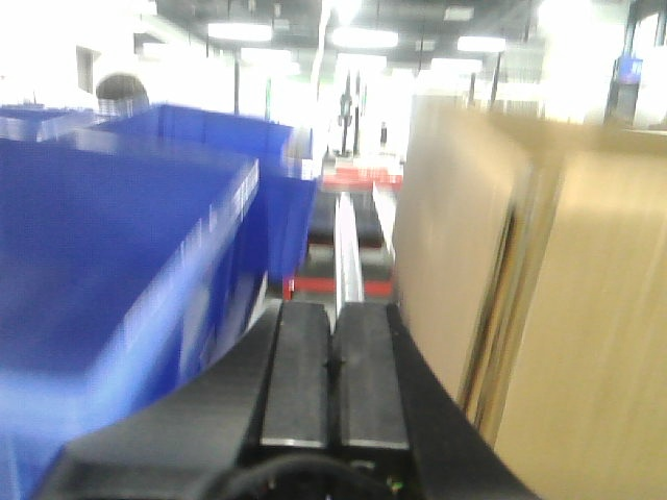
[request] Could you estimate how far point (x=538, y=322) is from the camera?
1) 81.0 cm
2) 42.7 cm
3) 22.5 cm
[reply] 3
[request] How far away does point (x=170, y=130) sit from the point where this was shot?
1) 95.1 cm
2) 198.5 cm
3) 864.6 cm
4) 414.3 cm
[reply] 1
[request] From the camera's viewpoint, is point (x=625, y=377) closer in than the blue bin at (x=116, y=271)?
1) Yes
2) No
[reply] 1
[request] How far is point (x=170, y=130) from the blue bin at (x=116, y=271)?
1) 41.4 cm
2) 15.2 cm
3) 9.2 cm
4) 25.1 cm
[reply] 1
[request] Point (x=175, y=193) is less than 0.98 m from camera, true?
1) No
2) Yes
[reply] 2
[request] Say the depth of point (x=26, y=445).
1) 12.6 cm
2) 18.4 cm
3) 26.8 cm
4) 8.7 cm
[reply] 2
